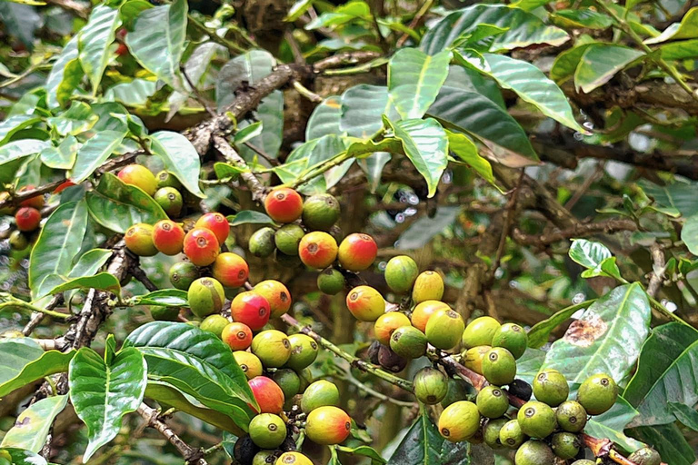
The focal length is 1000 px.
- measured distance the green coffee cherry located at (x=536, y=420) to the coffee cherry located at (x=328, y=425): 8 cm.
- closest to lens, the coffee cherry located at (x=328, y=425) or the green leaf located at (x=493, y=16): The coffee cherry.
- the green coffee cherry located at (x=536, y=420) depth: 33 cm.
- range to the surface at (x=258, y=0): 69 cm.
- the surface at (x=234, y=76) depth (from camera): 58 cm.
